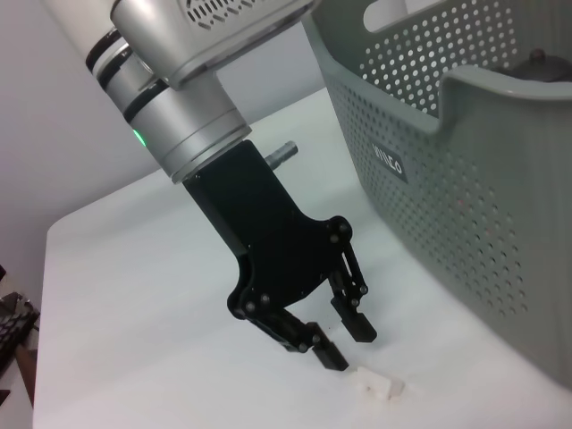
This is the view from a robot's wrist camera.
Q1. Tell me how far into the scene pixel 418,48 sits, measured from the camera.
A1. 53.1 centimeters

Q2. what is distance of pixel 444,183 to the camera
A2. 30.2 centimeters

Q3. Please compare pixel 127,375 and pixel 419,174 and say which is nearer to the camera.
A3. pixel 419,174

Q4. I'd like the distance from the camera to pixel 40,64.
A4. 70.9 centimeters

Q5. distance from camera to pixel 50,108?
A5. 73.7 centimeters

